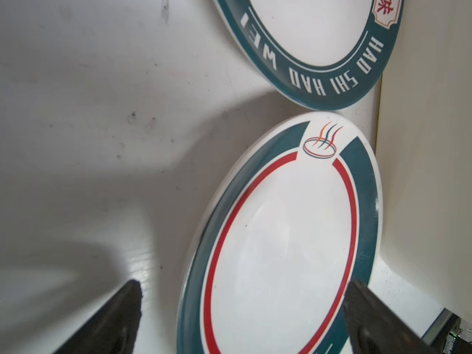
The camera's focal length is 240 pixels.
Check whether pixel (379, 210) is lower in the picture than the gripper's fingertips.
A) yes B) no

B

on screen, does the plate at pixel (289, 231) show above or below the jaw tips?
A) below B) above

B

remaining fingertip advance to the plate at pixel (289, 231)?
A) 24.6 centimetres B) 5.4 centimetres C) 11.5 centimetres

B

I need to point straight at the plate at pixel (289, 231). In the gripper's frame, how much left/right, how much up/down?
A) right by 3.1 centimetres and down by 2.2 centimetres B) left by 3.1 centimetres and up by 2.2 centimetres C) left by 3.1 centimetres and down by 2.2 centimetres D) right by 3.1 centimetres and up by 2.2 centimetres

A

